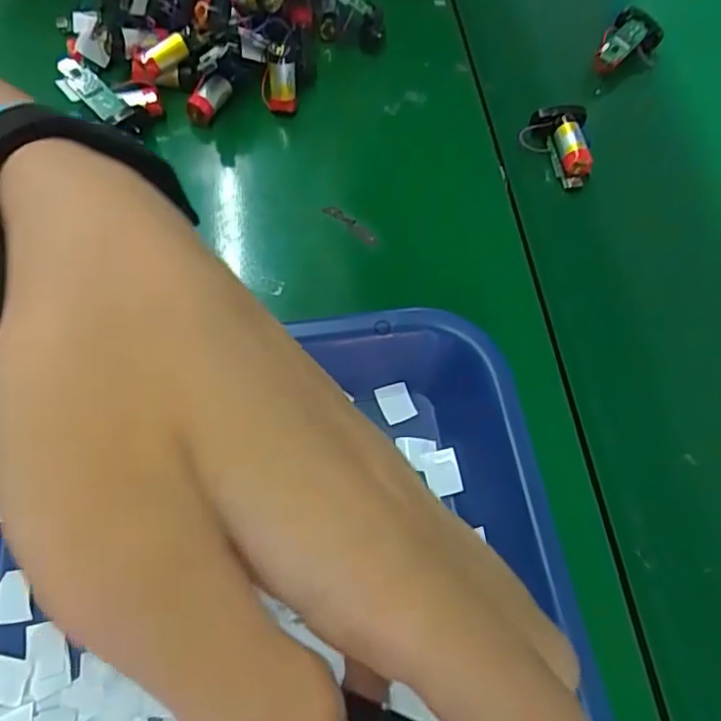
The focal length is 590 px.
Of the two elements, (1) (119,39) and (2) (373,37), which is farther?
(2) (373,37)

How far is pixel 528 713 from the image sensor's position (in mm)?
91

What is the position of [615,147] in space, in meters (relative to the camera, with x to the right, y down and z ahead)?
(0.377, -0.315, 0.874)

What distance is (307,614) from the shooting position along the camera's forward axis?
88mm

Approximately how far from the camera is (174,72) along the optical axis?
35.8 centimetres

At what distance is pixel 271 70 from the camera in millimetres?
346

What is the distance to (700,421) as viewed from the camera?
767 mm

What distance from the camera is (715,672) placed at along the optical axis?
2.338 ft

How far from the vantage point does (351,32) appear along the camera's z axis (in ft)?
1.294

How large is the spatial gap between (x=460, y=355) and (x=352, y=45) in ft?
0.824

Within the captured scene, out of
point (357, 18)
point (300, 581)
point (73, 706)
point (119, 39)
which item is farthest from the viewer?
point (357, 18)

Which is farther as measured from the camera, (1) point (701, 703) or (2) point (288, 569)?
(1) point (701, 703)

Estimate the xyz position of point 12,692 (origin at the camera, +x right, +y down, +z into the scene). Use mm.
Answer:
(-130, 124, 223)

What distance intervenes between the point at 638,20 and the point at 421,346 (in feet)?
0.986

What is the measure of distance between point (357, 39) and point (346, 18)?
0.024 m

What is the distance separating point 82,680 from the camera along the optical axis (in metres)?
0.227

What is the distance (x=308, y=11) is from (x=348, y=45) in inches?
1.30

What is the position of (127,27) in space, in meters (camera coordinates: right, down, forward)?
(-0.136, -0.194, 0.345)

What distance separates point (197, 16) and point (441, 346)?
0.256m

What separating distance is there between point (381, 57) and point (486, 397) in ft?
0.853

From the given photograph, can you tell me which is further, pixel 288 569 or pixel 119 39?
pixel 119 39

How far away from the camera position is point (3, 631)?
0.234 meters

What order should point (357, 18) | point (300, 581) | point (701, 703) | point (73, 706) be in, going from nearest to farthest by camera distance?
point (300, 581), point (73, 706), point (357, 18), point (701, 703)
